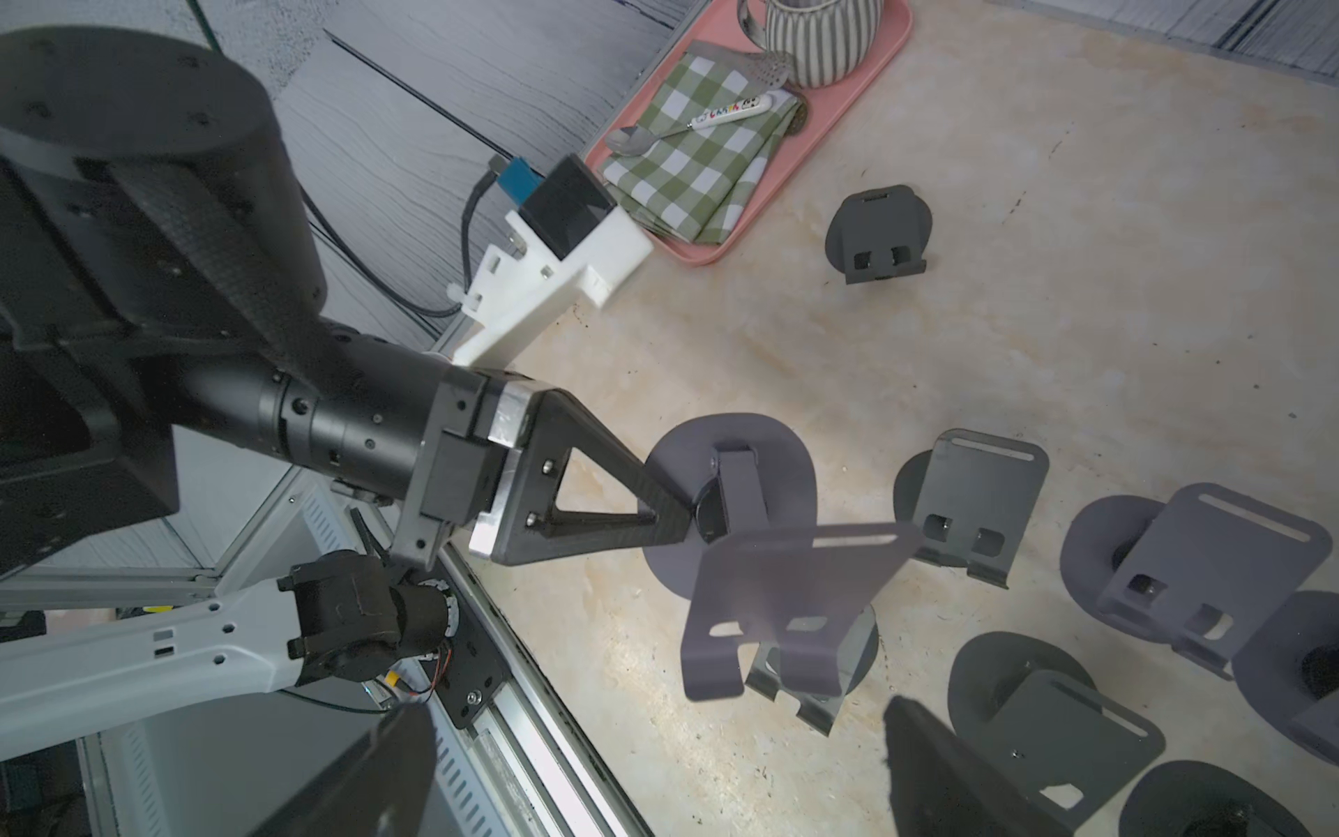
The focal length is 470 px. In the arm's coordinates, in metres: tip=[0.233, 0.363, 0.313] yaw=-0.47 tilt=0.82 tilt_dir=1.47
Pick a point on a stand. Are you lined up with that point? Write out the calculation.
Stand: pixel (969, 486)
Where the gripper would land, going straight down: (737, 666)
Offset right in the picture ≈ 0.112 m
Offset up in the picture ≈ 0.082 m
Picture right, in the arm's axes = (cos(yaw), sin(yaw)) = (cos(-0.47), sin(-0.47)) = (0.892, -0.453)
Picture up, in the arm's axes = (-sin(yaw), cos(yaw)) = (0.453, 0.892)
Move = offset right × picture right + offset up × picture up = 0.112 × (0.892, -0.453) + 0.082 × (0.453, 0.892) = (0.137, 0.022) m
New position = tip + move = (0.233, 0.363) + (0.137, 0.022) = (0.370, 0.385) m
Length of the move = √(0.137² + 0.022²) = 0.139 m
Lined up (within 0.02 m)? 0.139 ≥ 0.02, so no
